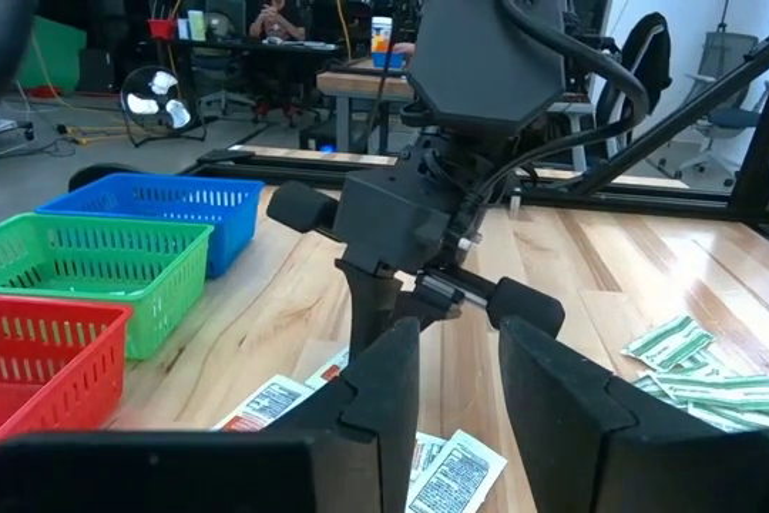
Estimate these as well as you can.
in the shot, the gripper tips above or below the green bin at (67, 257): Below.
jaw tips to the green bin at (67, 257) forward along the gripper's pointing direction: 25.1 cm.
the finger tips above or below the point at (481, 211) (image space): Below.
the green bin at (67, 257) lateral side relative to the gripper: Left.
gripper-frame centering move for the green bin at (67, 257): 29.7 cm left and 6.8 cm down.
